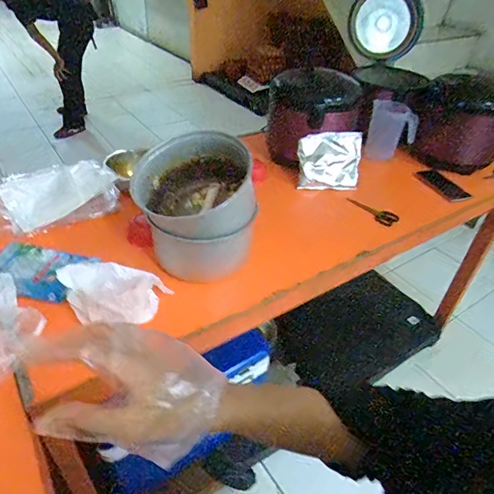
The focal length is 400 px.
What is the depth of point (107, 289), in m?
0.726
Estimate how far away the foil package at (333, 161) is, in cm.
113.4
